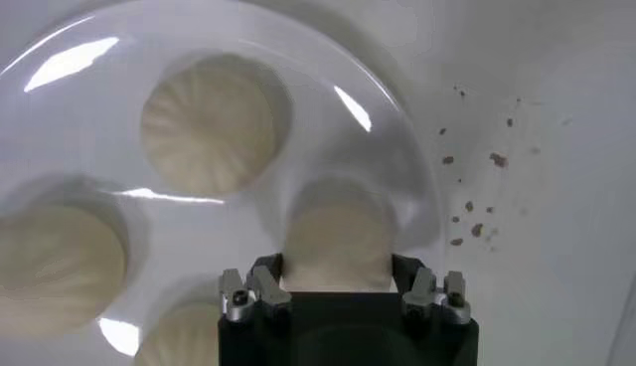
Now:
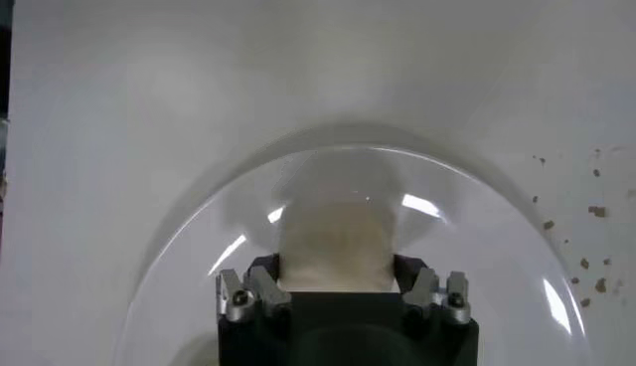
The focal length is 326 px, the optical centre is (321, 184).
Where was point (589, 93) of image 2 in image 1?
[531, 38]
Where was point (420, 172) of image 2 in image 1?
[329, 65]
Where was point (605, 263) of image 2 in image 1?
[488, 210]
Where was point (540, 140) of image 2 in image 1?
[466, 73]
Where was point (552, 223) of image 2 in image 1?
[452, 159]
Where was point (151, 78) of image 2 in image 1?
out of view
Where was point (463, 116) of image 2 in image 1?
[396, 24]
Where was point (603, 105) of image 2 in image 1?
[539, 55]
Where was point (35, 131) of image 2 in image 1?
out of view
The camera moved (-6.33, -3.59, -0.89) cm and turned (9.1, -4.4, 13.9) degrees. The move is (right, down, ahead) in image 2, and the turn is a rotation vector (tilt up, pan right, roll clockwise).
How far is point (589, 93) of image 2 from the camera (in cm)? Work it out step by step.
In image 1: (531, 38)
Lens distortion: small
With the camera's turn undone = (531, 38) rotated by (-9.1, 4.4, -13.9) degrees = (517, 44)
Shift in x = 517 − 589 = -72 px
Pixels from centre = 517 − 321 = 196 px
Depth = (focal length × move right − pixels from centre × move ahead) ÷ shift = (326 × (-6.33) − 196 × (-0.89)) ÷ (-72) = (-2063.58 − (-174.44)) ÷ (-72) = -1889.14 ÷ (-72) = 26.2 cm
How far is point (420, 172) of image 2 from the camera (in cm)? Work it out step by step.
In image 1: (329, 65)
Lens distortion: small
With the camera's turn undone = (329, 65) rotated by (-9.1, 4.4, -13.9) degrees = (331, 119)
Shift in x = 331 − 420 = -89 px
Pixels from centre = 331 − 321 = 10 px
Depth = (focal length × move right − pixels from centre × move ahead) ÷ shift = (326 × (-6.33) − 10 × (-0.89)) ÷ (-89) = (-2063.58 − (-8.9)) ÷ (-89) = -2054.68 ÷ (-89) = 23.1 cm
